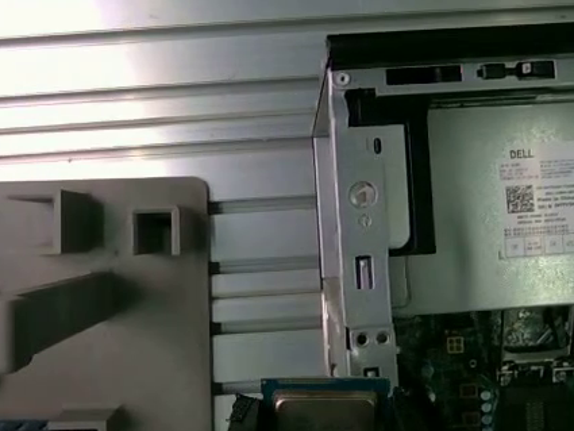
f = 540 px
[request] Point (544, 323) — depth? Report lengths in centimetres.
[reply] Approximately 33.4 cm.
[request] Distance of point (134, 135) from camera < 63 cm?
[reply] yes
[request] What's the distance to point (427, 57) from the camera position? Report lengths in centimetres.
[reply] Roughly 18.7 cm from the viewpoint.
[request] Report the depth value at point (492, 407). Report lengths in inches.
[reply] Depth: 13.1 in.
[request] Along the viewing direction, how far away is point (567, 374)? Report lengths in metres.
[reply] The depth is 0.333 m.
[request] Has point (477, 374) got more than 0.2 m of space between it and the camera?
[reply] yes
